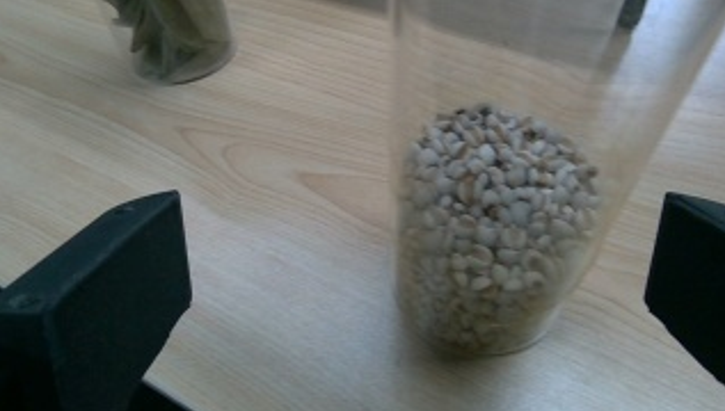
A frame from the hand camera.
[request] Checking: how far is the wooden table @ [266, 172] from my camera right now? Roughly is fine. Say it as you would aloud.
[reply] nine inches
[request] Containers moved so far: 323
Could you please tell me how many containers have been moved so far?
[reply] 323 containers
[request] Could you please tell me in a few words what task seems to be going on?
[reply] Grasping a clear container
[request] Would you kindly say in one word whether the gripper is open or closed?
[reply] Open
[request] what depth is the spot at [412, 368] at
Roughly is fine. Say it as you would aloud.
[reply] seven inches
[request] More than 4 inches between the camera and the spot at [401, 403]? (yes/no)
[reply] yes
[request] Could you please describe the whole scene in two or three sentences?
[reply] A tall, clear container partly filled with pale, grain-like pieces stands on a light wood-grain surface, with dark gripper fingers on either side of it. Another clear container holding greenish, leaf-like material is partly visible at the upper left.
